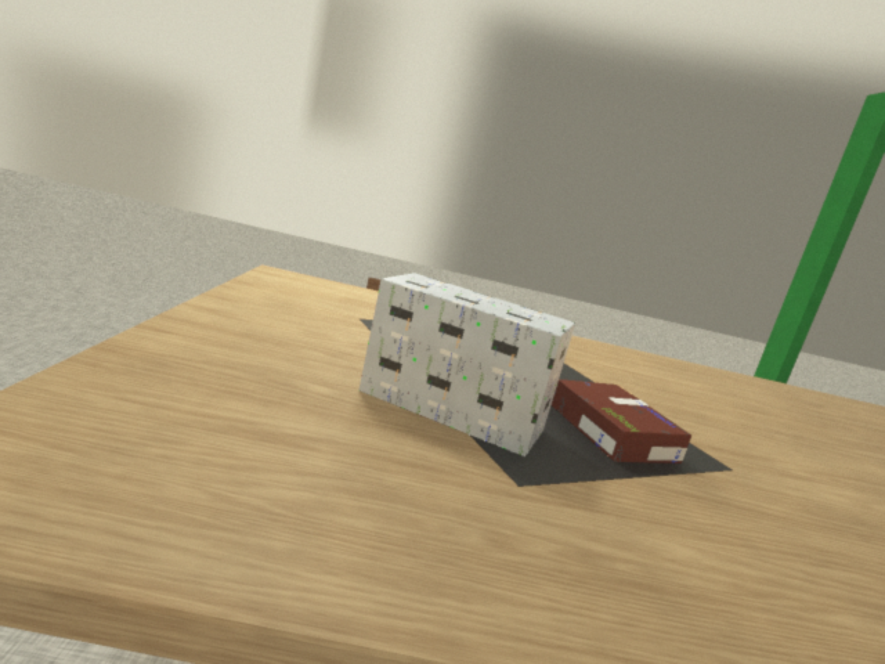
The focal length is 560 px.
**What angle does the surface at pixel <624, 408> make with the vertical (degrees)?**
90

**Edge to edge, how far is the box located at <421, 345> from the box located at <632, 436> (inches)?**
1.8

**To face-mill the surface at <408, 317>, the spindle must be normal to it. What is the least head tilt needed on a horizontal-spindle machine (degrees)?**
0

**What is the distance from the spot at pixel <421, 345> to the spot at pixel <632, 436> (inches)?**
8.4

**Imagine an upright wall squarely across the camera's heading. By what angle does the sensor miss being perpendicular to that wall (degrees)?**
74

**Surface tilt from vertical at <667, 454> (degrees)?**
0

